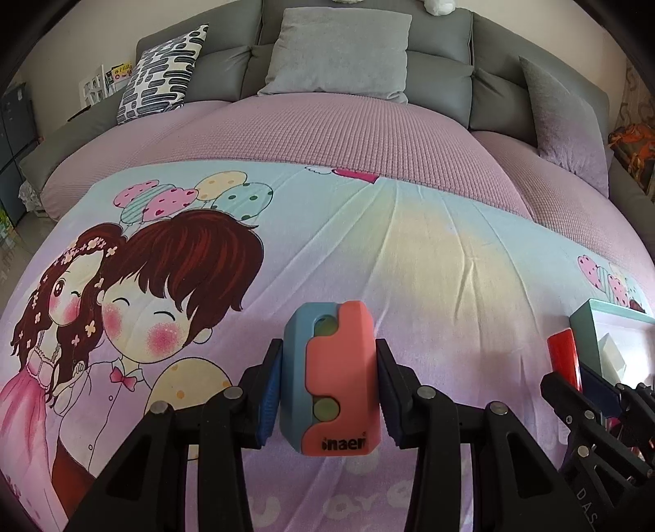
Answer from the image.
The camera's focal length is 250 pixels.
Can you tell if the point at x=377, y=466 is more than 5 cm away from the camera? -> Yep
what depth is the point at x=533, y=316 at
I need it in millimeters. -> 153
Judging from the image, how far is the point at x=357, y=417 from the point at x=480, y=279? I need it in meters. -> 0.149
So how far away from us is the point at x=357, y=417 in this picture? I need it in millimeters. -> 89
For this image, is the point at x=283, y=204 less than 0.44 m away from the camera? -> Yep
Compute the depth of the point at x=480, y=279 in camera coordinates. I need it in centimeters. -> 17.3
